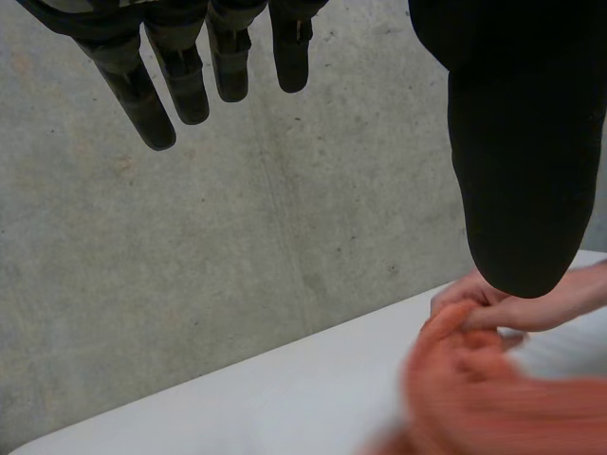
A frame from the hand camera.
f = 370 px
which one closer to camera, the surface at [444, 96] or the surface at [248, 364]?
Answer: the surface at [248, 364]
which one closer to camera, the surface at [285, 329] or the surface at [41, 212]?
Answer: the surface at [41, 212]
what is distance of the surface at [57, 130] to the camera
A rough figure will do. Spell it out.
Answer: five hundred ninety-eight millimetres
